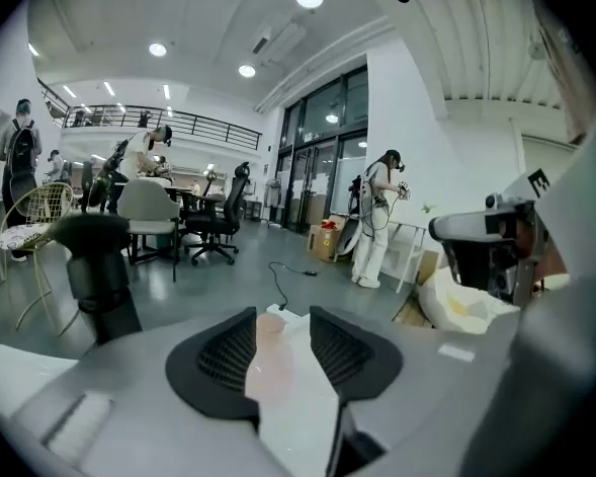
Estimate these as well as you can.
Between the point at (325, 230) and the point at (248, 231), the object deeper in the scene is the point at (248, 231).
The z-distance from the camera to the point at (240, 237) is 2.76 metres.
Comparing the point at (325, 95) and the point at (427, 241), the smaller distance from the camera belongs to the point at (427, 241).
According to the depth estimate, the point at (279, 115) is 4.65 metres from the camera.
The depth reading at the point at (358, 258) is 1.67 metres.
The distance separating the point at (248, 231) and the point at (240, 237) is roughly 0.72 metres.
